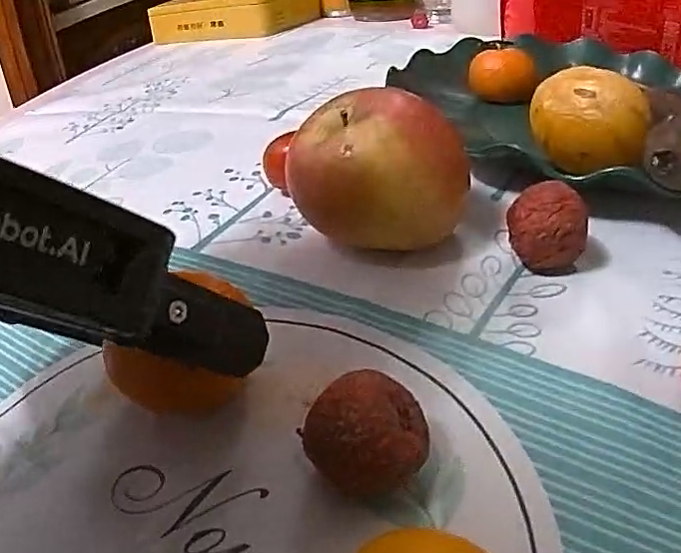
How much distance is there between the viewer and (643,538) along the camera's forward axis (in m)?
0.13

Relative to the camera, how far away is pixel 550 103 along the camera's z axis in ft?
0.84

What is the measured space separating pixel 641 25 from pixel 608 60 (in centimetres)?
3.9

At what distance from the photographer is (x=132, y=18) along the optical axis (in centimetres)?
145.5

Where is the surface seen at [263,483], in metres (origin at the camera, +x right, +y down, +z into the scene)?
(-0.022, 0.055, 0.157)

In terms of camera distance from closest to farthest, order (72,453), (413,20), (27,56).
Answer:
1. (72,453)
2. (413,20)
3. (27,56)

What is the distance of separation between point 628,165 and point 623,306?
80 mm

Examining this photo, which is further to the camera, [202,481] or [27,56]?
[27,56]

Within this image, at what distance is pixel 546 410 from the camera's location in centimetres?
16.6

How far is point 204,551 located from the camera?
0.14 meters

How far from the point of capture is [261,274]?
0.786 ft

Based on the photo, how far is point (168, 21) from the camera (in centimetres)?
67.2

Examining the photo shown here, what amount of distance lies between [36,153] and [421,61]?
11.41 inches

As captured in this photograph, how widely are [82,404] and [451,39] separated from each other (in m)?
0.47

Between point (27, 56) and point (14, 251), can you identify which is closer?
point (14, 251)

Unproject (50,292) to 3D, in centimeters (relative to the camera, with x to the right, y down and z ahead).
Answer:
(-4.6, 0.0, 9.0)

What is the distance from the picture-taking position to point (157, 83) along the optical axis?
0.52 m

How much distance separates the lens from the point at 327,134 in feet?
0.73

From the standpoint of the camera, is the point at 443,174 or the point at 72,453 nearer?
the point at 72,453

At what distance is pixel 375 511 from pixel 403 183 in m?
0.11

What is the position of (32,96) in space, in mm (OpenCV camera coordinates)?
(-701, -452, 1240)

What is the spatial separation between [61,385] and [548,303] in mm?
176

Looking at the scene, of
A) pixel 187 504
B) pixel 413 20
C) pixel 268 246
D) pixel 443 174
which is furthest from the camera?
pixel 413 20
